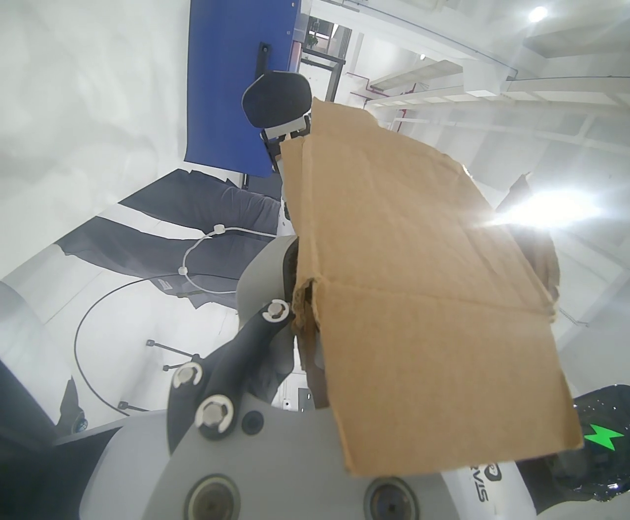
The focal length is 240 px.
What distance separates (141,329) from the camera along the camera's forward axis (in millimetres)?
1796

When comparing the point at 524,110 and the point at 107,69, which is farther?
the point at 524,110

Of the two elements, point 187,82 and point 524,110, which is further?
point 524,110

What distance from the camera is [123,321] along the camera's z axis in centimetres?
155.1

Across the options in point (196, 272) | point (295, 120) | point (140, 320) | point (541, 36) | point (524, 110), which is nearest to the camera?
point (295, 120)

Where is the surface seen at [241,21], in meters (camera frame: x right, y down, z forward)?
(-0.125, -0.460, 0.427)

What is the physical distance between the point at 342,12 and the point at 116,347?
7213 mm

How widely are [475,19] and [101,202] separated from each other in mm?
7809

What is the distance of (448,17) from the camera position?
15.319 feet

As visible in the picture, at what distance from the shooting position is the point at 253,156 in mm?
582

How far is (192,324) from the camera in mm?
2880

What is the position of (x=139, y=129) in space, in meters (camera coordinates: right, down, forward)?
(-0.237, -0.184, 0.322)

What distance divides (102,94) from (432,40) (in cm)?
736.3

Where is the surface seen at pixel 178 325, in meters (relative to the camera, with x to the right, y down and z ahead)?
(-1.362, 0.701, 2.490)

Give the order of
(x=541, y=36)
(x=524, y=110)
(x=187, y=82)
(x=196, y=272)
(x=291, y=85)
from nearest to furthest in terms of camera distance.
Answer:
(x=291, y=85), (x=187, y=82), (x=196, y=272), (x=541, y=36), (x=524, y=110)

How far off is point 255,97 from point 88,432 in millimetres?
681

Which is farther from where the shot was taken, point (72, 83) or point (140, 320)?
point (140, 320)

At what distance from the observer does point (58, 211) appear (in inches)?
8.54

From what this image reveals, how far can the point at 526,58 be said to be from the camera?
465.7cm

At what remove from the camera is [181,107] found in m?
0.433

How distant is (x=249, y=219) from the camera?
84.0cm

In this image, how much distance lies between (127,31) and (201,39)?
23.1cm

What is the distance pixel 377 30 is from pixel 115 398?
776.3 centimetres
